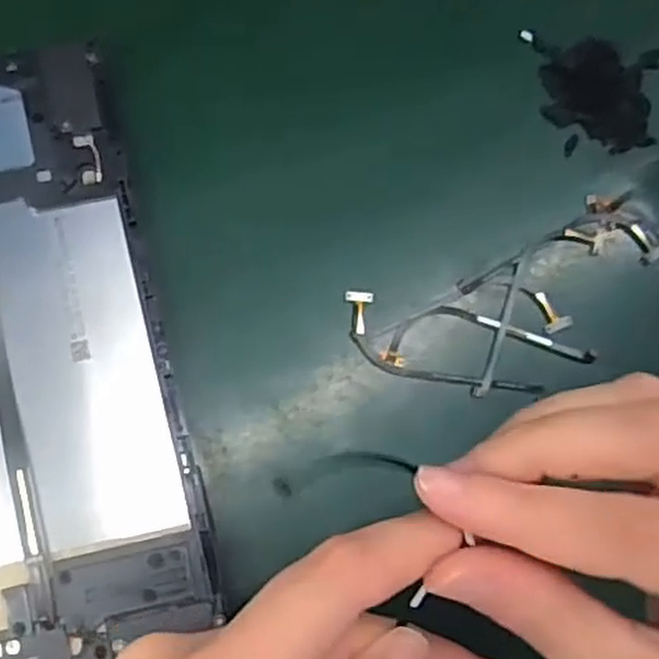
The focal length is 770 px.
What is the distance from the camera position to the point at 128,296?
0.287 metres

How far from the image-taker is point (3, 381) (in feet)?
0.888

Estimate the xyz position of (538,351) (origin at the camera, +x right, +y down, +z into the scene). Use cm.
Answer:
(8.1, 1.2, 33.0)

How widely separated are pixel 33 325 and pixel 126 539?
3.43 inches

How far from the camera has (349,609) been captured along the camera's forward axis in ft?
0.496

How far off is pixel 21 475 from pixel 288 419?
0.344 ft

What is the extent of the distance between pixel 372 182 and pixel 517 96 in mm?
72

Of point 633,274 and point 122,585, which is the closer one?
point 122,585

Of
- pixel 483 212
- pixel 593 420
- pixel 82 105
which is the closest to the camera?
pixel 593 420

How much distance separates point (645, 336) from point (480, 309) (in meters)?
0.070

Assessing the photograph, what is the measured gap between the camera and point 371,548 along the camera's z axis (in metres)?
0.157

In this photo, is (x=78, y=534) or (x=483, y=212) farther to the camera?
(x=483, y=212)

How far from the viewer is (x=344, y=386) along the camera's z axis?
0.313 m

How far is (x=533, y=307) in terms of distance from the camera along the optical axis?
333 millimetres

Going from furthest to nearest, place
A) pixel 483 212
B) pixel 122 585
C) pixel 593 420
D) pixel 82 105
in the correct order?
pixel 483 212
pixel 82 105
pixel 122 585
pixel 593 420

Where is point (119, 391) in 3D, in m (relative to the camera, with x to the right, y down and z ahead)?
(-0.079, 0.024, 0.278)

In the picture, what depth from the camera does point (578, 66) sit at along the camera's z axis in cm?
36.4

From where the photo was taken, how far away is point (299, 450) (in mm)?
301

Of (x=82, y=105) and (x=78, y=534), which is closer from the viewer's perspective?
(x=78, y=534)

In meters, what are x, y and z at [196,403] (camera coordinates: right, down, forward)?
(-0.053, 0.030, 0.296)

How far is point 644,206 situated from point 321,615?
0.266 m

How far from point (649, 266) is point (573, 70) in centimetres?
8.9

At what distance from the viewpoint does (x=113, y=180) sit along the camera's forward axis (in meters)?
0.298
